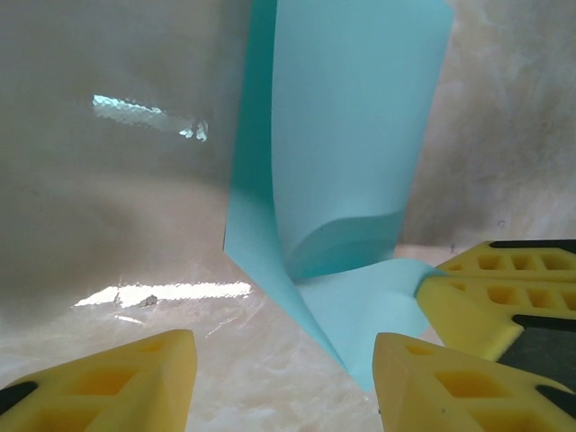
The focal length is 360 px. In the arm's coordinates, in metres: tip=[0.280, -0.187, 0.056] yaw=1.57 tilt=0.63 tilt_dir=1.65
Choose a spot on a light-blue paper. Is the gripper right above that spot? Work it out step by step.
Light-blue paper: pixel (358, 63)
Going straight down, the gripper lands at: (215, 277)
Error right in the picture ~ 0.061 m
Error up in the picture ~ 0.070 m
Picture right, in the arm's axes = (cos(yaw), sin(yaw)) = (cos(1.57), sin(1.57)) = (0.001, 1.000)
Picture up, in the arm's axes = (-sin(yaw), cos(yaw)) = (-1.000, 0.001)
Move = error right * picture right + error up * picture up = 0.061 * (0.001, 1.000) + 0.070 * (-1.000, 0.001) = (-0.070, 0.061) m
Target = tip + move = (0.280, -0.187) + (-0.070, 0.061) = (0.210, -0.126) m
Distance to move = sqrt((-0.070)**2 + 0.061**2) = 0.093 m
Lined up (within 0.02 m)? 0.093 >= 0.02, so no
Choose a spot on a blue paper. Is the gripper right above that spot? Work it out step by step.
Blue paper: pixel (343, 308)
Going straight down, the gripper lands at: (215, 277)
Error right in the picture ~ 0.060 m
Error up in the picture ~ -0.036 m
Picture right, in the arm's axes = (cos(yaw), sin(yaw)) = (cos(1.57), sin(1.57)) = (0.001, 1.000)
Picture up, in the arm's axes = (-sin(yaw), cos(yaw)) = (-1.000, 0.001)
Move = error right * picture right + error up * picture up = 0.060 * (0.001, 1.000) + (-0.036) * (-1.000, 0.001) = (0.036, 0.060) m
Target = tip + move = (0.280, -0.187) + (0.036, 0.060) = (0.316, -0.127) m
Distance to move = sqrt(0.036**2 + 0.060**2) = 0.070 m
Lined up (within 0.02 m)? 0.070 >= 0.02, so no
